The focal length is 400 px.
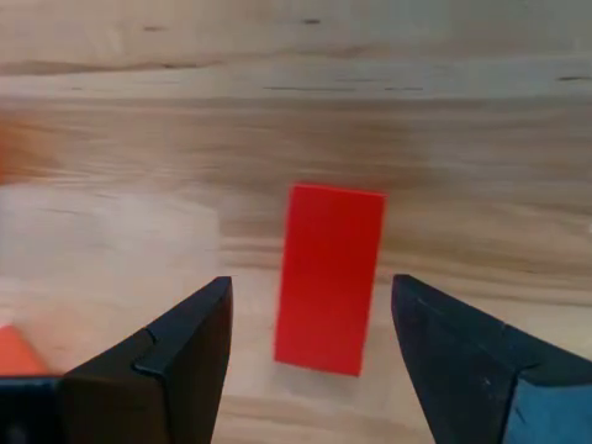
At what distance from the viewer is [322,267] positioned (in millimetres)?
126

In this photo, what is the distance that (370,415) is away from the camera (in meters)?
0.150

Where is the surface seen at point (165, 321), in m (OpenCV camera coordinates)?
(-0.025, 0.019, 0.076)

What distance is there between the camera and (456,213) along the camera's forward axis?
134 millimetres

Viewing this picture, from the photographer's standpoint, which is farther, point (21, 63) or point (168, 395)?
point (21, 63)

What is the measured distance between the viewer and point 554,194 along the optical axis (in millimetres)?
129

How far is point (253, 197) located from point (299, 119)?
3.2 cm

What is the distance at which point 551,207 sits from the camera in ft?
0.424

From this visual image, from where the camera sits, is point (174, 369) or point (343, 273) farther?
point (343, 273)

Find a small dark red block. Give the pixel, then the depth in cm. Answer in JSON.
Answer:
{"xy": [332, 278], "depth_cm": 12.6}

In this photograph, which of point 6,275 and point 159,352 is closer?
point 159,352

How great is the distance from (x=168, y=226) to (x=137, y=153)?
3.0cm

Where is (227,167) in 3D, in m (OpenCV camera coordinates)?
(-0.025, -0.020, 0.144)

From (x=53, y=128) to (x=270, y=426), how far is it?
14.6cm

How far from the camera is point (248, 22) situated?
0.135m

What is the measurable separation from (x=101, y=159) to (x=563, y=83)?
0.160 metres

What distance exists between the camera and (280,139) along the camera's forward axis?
0.458 ft

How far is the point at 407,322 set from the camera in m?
0.095
